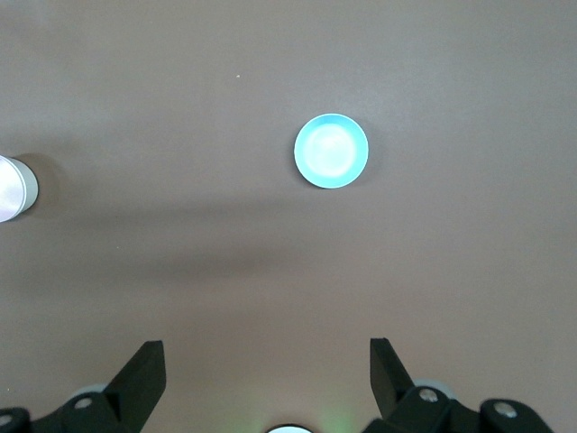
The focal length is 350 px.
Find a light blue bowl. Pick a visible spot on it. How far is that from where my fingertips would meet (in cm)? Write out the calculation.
Where the fingertips would meet: at (267, 345), depth ≈ 16.4 cm
Light blue bowl: at (331, 146), depth ≈ 60.3 cm
Forward = object depth - fingertip depth = 60.3 - 16.4 = 43.9 cm
Right of the fingertips ≈ 8.1 cm
Down from the fingertips ≈ -18.3 cm
Straight-line distance = √(forward² + right² + down²) = √(43.9² + 8.1² + (-18.3)²) = 48.2 cm
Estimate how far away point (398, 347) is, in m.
0.68
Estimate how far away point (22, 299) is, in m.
0.69
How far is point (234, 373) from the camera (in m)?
0.70
